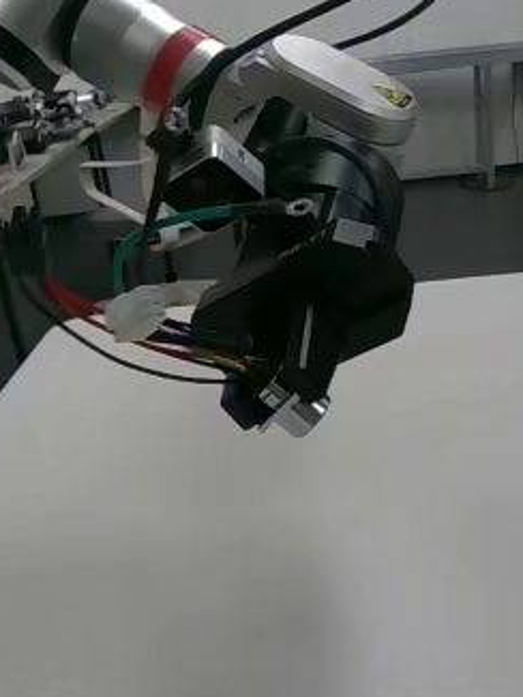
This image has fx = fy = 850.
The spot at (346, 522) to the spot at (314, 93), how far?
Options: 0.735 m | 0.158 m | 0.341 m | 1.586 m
0.341 m
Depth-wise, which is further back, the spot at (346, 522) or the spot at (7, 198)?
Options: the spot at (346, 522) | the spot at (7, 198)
the spot at (7, 198)
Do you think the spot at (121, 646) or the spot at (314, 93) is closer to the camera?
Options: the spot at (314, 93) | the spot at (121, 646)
the spot at (314, 93)
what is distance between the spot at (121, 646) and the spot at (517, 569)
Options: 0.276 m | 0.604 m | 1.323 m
0.276 m
